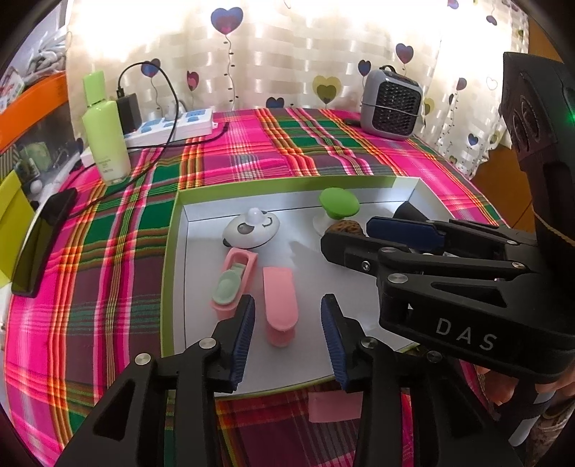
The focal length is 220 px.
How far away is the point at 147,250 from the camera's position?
15.8 centimetres

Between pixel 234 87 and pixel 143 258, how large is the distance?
40.2 centimetres

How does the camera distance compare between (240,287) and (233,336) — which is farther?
(240,287)

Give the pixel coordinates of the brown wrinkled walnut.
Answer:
(347, 227)

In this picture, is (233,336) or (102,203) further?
(102,203)

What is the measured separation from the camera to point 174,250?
13.3 cm

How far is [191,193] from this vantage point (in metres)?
0.157

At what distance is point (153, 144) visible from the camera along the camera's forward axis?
27.3 cm

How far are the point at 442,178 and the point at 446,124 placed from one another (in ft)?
1.906

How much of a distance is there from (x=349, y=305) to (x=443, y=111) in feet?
2.391

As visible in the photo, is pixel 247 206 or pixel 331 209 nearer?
pixel 331 209

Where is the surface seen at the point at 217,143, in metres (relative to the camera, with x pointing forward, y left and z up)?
(0.281, 0.099, 0.144)

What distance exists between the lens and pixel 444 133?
62.3cm

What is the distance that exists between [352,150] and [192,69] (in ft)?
1.181

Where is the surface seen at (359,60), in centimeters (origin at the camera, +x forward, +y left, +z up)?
(36.4, -17.0, 42.9)

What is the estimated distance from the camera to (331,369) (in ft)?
0.382

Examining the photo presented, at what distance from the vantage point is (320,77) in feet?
1.326

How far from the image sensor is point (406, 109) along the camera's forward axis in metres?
0.303
